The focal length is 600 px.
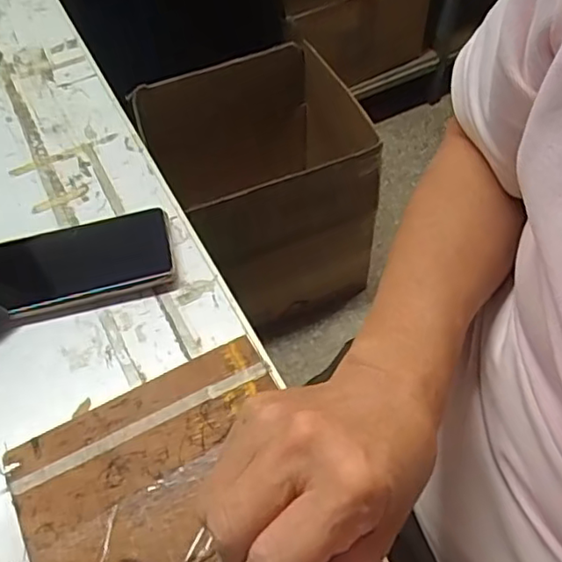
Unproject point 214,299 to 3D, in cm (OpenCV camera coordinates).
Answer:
(-5.2, 1.4, 46.9)

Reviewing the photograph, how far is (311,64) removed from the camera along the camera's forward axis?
1.161 meters

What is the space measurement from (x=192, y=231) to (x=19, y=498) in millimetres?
235

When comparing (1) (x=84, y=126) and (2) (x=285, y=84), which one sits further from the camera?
(2) (x=285, y=84)

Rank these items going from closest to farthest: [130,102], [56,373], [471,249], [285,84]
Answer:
1. [471,249]
2. [56,373]
3. [130,102]
4. [285,84]

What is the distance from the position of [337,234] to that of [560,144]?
0.904 m

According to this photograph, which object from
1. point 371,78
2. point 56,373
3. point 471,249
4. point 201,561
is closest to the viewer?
point 471,249

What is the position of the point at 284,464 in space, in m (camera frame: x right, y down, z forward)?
(0.001, 0.064, 0.211)

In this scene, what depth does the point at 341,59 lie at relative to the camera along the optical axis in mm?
1331

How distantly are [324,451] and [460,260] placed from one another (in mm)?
151

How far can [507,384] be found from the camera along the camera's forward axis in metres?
0.315

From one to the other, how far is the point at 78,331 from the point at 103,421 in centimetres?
8.6

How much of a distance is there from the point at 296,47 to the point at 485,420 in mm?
986

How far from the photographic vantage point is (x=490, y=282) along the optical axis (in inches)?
13.18

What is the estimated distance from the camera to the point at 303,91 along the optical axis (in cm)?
123.4

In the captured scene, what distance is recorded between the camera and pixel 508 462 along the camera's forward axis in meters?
0.318

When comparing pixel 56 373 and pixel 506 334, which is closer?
pixel 506 334

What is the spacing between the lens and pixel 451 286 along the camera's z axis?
304mm

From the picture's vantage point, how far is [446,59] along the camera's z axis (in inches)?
61.87

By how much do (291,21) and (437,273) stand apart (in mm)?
1058

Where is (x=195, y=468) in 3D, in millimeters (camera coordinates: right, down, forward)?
(-54, 119, 386)

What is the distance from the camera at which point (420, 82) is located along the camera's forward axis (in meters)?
1.578

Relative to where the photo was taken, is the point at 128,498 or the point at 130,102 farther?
the point at 130,102
